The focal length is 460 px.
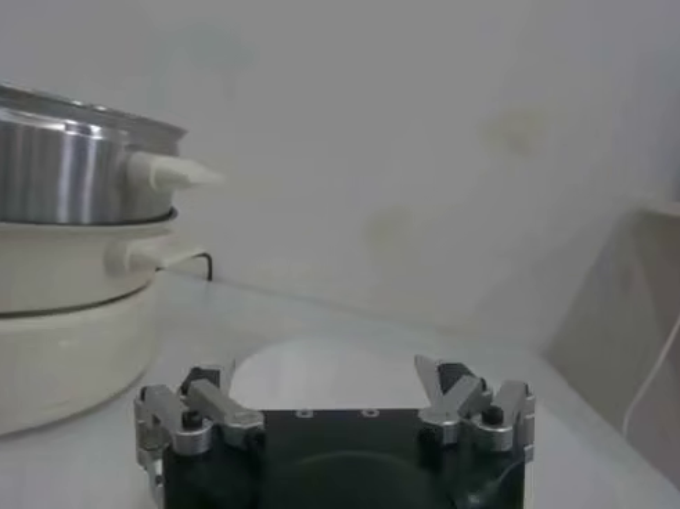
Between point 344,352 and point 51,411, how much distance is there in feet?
0.997

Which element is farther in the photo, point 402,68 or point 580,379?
point 580,379

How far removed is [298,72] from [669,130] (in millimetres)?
551

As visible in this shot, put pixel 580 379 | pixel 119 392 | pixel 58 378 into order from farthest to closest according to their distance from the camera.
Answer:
pixel 580 379 → pixel 119 392 → pixel 58 378

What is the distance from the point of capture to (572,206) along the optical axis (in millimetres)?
716

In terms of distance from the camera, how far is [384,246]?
0.723m

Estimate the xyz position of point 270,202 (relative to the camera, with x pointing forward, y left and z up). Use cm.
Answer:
(71.1, 10.9, 8.1)

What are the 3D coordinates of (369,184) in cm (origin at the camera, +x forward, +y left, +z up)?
(70.9, -4.3, 10.7)

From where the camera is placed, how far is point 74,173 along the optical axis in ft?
0.875

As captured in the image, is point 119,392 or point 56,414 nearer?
point 56,414

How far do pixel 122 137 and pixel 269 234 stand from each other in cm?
42.9

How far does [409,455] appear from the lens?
144 millimetres

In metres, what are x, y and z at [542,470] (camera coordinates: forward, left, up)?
(0.386, -0.167, -0.180)

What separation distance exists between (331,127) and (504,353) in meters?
0.425

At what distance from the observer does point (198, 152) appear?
70.0 cm

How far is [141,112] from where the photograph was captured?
690 mm

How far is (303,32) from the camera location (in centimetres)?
67.5

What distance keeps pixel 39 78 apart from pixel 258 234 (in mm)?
420

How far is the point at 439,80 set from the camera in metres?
0.688

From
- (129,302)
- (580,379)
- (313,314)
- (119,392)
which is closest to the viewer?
(129,302)

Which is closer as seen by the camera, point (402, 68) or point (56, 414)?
point (56, 414)

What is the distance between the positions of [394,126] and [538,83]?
216 mm

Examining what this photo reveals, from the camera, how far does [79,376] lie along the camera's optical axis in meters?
0.297
